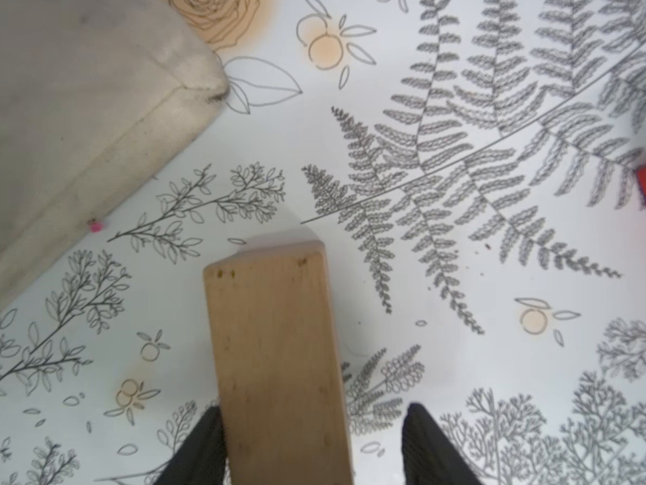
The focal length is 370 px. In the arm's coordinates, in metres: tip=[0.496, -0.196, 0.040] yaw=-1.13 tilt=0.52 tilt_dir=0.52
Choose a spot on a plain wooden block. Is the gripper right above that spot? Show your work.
Plain wooden block: at (280, 383)
Spot straight below the gripper: (309, 421)
Offset right in the picture ≈ -0.007 m
Offset up in the picture ≈ 0.014 m
Picture right, in the arm's axes = (cos(yaw), sin(yaw)) = (cos(-1.13), sin(-1.13)) = (0.427, -0.904)
Picture up, in the arm's axes = (-sin(yaw), cos(yaw)) = (0.904, 0.427)
Move = offset right × picture right + offset up × picture up = -0.007 × (0.427, -0.904) + 0.014 × (0.904, 0.427) = (0.010, 0.012) m
Target = tip + move = (0.496, -0.196) + (0.010, 0.012) = (0.506, -0.184) m
Distance to move = √(0.010² + 0.012²) = 0.016 m
Lined up (within 0.02 m)? 0.016 < 0.02, so yes
